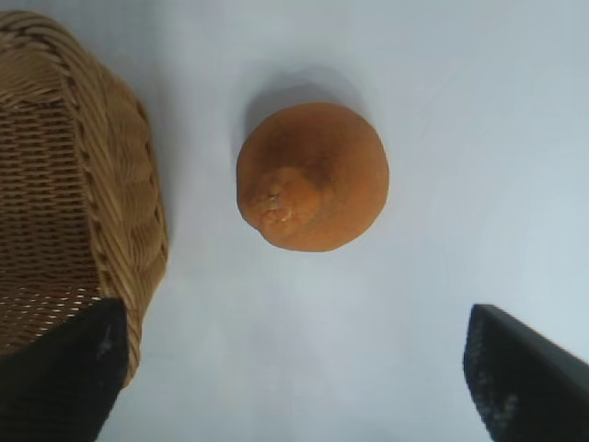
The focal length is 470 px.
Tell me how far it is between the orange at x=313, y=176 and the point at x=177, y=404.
221 mm
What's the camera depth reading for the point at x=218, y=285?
318 mm
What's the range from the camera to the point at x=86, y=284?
329 mm
